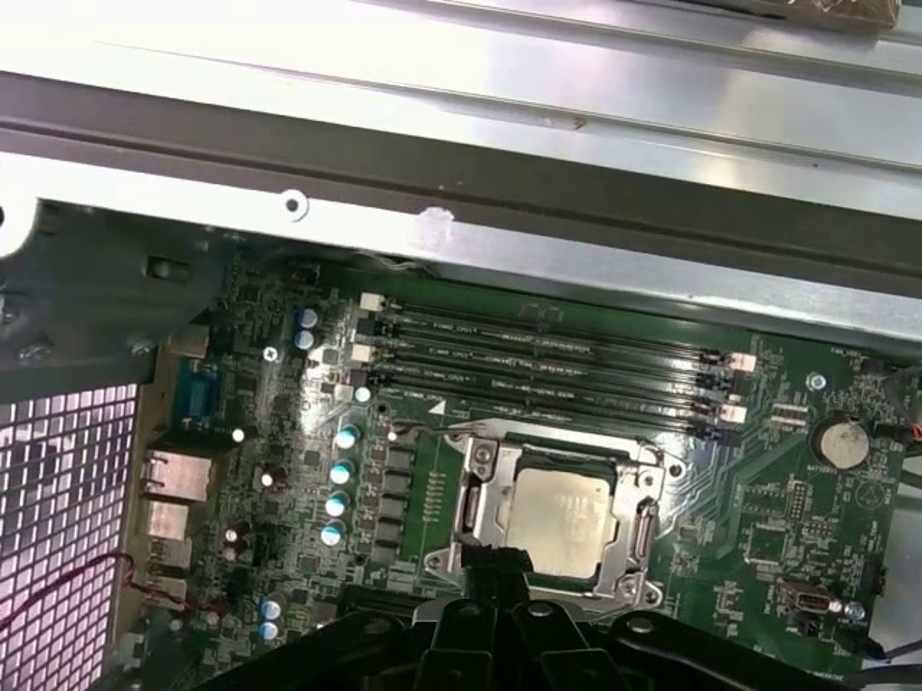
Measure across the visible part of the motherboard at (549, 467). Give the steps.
Physical size ≈ 31.1 cm
Opposite edges: (148, 473), (900, 463)
Size in pixels = √((900 − 148)² + (473 − 463)²) = 752 px
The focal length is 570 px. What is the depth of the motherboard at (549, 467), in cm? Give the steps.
Depth = focal length × physical size ÷ size in pixels = 570 × 31.1 ÷ 752 = 23.6 cm
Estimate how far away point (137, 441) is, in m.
0.211
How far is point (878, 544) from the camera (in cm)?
24.6
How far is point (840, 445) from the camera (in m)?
0.237
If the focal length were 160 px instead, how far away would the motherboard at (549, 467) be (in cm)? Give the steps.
Depth = focal length × physical size ÷ size in pixels = 160 × 31.1 ÷ 752 = 6.6 cm
